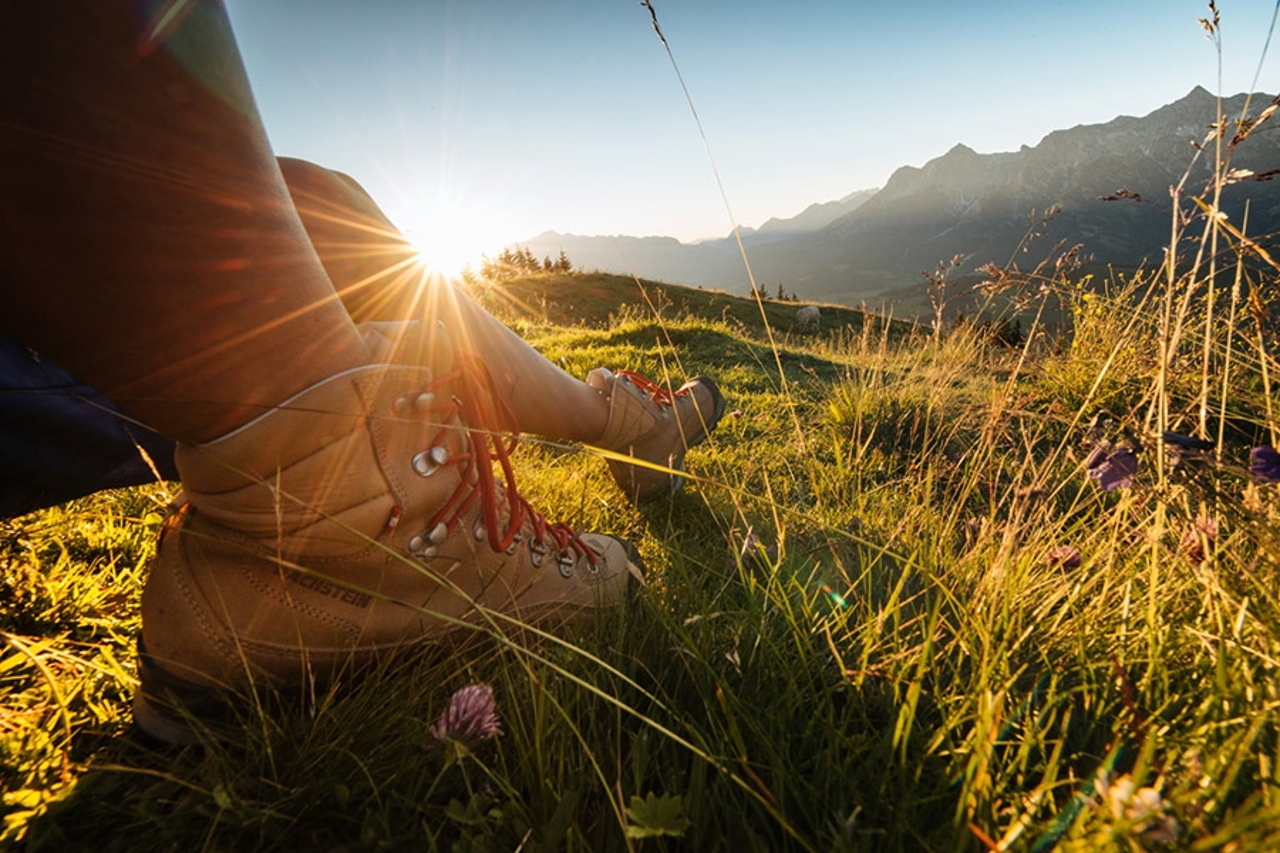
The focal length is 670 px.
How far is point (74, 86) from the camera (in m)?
0.24
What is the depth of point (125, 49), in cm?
25.1
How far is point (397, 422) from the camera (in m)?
0.34
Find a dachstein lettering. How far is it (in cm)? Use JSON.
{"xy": [329, 589], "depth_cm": 35.1}
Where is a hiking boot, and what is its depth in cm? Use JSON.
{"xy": [352, 539], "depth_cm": 33.3}
